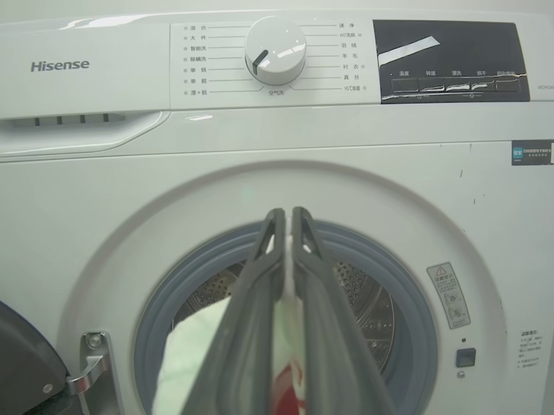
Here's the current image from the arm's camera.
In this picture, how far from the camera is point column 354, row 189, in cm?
28.3 centimetres
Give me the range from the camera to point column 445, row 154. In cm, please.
26.4 centimetres
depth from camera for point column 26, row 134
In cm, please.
27.0 centimetres
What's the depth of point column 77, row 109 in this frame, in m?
0.263 metres
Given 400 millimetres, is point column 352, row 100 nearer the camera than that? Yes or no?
yes
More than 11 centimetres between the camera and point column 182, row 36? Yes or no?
yes
